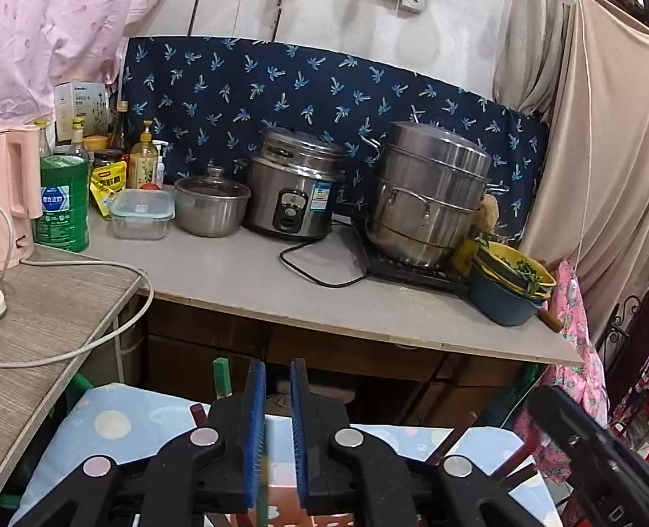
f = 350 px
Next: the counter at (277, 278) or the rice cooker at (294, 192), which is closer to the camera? counter
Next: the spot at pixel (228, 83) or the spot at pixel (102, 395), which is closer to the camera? spot at pixel (102, 395)
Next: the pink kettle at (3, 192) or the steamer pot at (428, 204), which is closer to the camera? pink kettle
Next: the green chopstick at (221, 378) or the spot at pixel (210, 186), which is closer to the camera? green chopstick at (221, 378)
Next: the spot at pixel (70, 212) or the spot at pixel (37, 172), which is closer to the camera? spot at pixel (37, 172)
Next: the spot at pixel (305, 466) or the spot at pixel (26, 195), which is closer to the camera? spot at pixel (305, 466)
